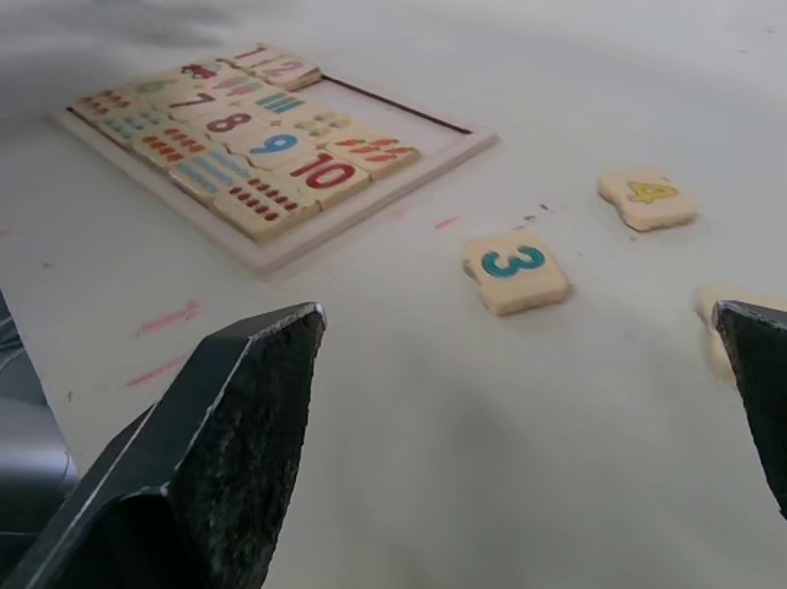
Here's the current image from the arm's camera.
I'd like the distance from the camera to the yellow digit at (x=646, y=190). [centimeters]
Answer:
22.3 cm
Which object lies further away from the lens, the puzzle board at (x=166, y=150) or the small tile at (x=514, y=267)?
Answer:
the puzzle board
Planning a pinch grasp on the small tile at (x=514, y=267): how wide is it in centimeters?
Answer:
2.7 cm
